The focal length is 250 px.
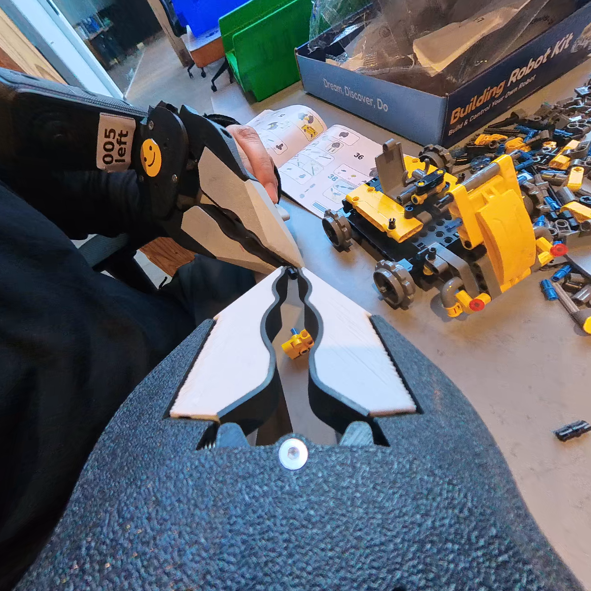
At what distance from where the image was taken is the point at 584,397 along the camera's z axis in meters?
0.142

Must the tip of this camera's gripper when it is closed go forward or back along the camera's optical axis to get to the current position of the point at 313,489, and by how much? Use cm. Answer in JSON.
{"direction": "back", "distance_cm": 10.6}

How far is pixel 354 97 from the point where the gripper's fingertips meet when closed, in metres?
0.333

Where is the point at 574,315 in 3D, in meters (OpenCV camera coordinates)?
(0.180, 0.013, 0.160)

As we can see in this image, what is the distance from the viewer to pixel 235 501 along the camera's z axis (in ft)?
0.147

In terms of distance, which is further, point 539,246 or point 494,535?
point 539,246

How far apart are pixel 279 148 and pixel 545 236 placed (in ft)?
1.044

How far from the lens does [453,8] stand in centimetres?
26.6

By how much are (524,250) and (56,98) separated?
275mm

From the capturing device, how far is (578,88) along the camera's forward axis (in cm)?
24.4

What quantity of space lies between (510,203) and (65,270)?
384mm

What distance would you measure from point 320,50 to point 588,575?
0.598 m

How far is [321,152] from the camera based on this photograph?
32.7 cm

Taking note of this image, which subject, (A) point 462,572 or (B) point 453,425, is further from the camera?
(B) point 453,425

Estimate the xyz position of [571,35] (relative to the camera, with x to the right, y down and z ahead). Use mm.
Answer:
(267, -252, 241)

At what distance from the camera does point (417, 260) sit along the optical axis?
0.191 metres

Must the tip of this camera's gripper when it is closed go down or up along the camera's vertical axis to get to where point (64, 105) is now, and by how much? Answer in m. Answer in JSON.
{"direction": "up", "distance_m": 0.089}

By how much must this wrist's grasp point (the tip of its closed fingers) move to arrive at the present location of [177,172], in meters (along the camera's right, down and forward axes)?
(-0.083, -0.073, 0.023)

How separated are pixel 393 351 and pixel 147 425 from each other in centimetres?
7.3

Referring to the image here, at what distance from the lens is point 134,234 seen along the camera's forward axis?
412 millimetres

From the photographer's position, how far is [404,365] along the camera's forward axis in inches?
3.02

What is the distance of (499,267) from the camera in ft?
0.506

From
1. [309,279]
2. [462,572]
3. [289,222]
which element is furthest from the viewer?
[289,222]

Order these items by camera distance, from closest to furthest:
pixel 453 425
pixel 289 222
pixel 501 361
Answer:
1. pixel 453 425
2. pixel 501 361
3. pixel 289 222

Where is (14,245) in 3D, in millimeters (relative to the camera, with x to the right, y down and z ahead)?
(-261, -46, 230)

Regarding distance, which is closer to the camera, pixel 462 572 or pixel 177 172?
pixel 462 572

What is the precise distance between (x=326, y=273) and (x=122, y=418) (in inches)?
7.92
